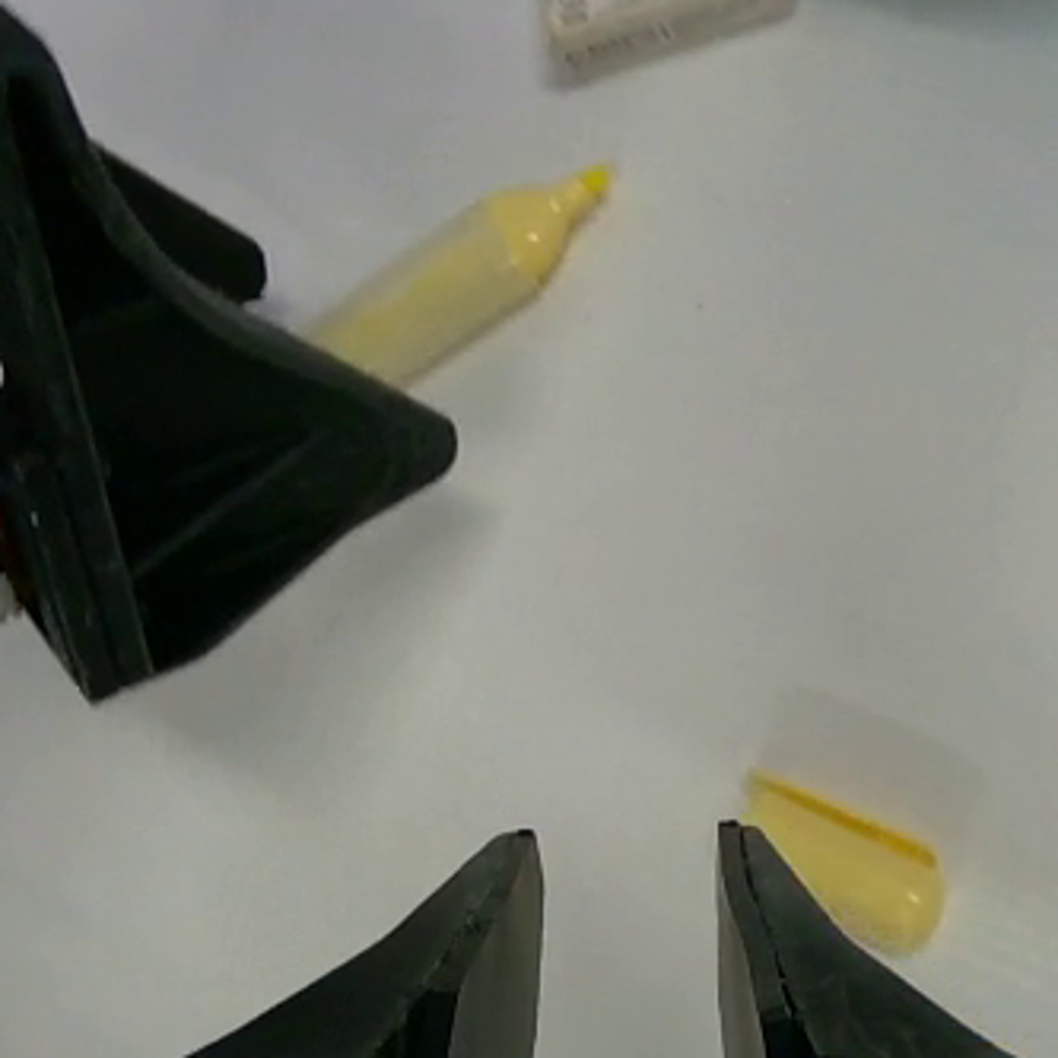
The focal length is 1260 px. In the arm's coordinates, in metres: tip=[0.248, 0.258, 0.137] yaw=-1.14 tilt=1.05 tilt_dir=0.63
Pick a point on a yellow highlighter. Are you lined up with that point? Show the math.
Yellow highlighter: at (490, 258)
Spot straight below the gripper: (834, 862)
Offset right in the picture: about -0.068 m
Offset up in the picture: about 0.132 m
Picture right, in the arm's axes = (cos(yaw), sin(yaw)) = (cos(-1.14), sin(-1.14)) = (0.418, -0.909)
Picture up, in the arm's axes = (-sin(yaw), cos(yaw)) = (0.909, 0.418)
Move = offset right * picture right + offset up * picture up = -0.068 * (0.418, -0.909) + 0.132 * (0.909, 0.418) = (0.092, 0.117) m
Goal = tip + move = (0.248, 0.258) + (0.092, 0.117) = (0.340, 0.375) m
Distance to move = sqrt(0.092^2 + 0.117^2) = 0.149 m
Lined up (within 0.02 m)? 0.149 >= 0.02, so no
